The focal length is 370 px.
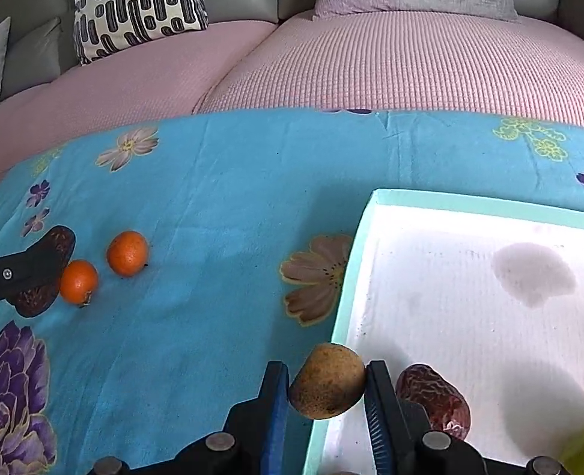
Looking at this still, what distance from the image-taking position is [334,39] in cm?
53.0

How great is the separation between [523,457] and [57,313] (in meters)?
0.340

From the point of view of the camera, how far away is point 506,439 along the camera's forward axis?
5.57 inches

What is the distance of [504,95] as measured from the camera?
1.203 ft

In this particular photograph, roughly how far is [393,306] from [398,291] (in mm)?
10

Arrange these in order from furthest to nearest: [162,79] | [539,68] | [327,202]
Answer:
1. [162,79]
2. [539,68]
3. [327,202]

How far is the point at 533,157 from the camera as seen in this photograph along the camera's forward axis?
277 mm

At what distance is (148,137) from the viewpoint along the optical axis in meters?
0.408

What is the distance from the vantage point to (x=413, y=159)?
0.971 feet

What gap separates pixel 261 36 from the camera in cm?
78.3

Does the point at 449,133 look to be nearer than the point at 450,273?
No

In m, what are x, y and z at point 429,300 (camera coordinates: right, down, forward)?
(0.081, 0.037, 0.204)

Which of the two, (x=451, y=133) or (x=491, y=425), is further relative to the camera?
(x=451, y=133)

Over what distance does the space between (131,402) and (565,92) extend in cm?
56.0

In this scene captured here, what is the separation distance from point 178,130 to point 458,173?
302 mm

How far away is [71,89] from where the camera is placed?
693mm

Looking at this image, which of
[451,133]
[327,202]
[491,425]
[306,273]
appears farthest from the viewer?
[451,133]

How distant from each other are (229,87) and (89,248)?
1.024ft

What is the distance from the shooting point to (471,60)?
0.417 meters

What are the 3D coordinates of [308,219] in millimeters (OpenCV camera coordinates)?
(12, -14, 274)

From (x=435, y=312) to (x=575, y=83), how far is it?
429 millimetres

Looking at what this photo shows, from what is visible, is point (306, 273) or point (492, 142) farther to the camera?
point (492, 142)

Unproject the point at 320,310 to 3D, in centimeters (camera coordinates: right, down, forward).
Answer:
(1.7, 4.4, 22.0)
